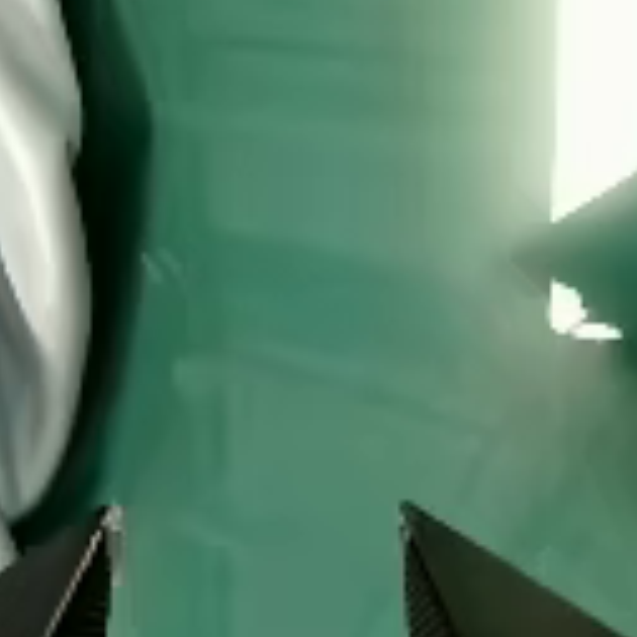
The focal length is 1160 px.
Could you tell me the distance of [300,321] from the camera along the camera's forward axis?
0.204m

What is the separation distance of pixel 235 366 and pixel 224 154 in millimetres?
41

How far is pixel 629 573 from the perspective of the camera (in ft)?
0.614

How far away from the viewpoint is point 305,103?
18.8 centimetres

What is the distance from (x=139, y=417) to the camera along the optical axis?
0.236 meters

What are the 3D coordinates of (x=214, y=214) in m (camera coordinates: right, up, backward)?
(-0.018, 0.018, -0.206)

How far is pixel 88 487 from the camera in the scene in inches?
9.96

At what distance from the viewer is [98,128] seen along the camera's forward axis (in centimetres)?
21.4

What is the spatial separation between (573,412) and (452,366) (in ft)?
0.067

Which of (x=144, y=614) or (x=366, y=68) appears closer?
(x=366, y=68)

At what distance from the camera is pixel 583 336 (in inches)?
6.96

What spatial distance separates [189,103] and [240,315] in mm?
39

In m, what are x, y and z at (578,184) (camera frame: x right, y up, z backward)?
(0.036, 0.019, -0.169)

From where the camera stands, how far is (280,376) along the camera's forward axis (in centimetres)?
21.1

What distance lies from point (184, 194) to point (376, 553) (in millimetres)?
75

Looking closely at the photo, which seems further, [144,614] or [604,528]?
[144,614]

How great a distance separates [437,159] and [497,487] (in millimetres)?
55

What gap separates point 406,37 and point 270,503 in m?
0.094

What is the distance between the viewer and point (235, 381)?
0.218m

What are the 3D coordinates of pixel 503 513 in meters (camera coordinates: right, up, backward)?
(0.030, -0.032, -0.196)
